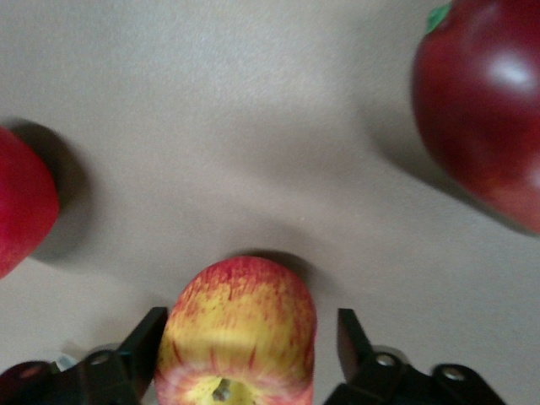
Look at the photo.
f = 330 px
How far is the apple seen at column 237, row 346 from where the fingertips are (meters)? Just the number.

0.052

